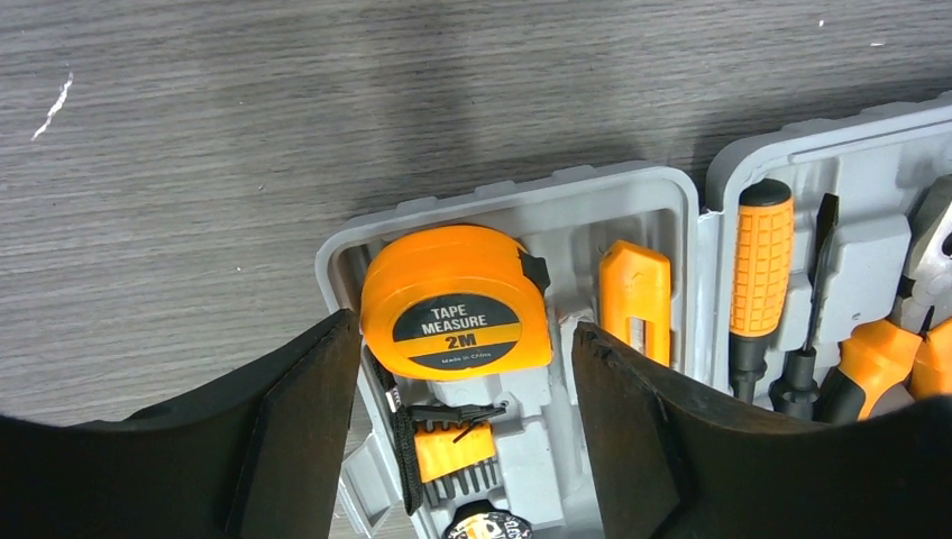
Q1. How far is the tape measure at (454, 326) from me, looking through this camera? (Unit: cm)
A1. roughly 15.1 cm

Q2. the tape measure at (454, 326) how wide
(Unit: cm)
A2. roughly 5.5 cm

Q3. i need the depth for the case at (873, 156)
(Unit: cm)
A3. roughly 16.0 cm

